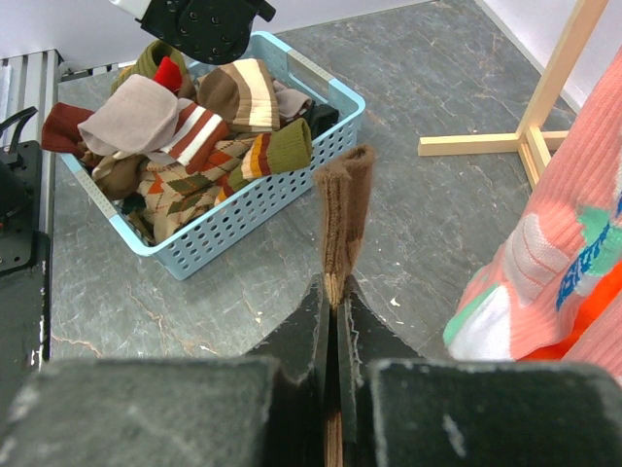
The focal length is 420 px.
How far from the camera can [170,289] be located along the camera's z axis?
0.467 m

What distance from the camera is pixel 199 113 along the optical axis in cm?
42.6

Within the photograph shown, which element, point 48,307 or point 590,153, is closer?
point 590,153

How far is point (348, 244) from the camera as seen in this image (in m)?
0.124

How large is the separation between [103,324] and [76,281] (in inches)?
2.63

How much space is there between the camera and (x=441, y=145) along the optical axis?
1.719ft

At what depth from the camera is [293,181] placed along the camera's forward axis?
484mm

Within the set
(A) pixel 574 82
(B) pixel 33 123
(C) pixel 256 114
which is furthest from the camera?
(B) pixel 33 123

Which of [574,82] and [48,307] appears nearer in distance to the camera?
[48,307]

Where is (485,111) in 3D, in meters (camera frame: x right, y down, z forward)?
(0.247, -0.172, 0.576)

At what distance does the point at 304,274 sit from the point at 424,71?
380mm

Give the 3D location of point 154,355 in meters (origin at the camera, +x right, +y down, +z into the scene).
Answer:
(-0.156, 0.122, 0.429)

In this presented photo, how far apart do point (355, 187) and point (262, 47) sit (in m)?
0.516

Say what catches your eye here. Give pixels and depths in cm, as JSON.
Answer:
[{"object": "light wooden stand", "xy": [534, 135], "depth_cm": 48.7}]

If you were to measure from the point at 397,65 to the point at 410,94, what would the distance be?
0.220ft

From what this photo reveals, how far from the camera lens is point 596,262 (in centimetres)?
14.9

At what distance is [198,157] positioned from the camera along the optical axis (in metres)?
0.415

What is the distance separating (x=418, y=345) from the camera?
0.412 meters
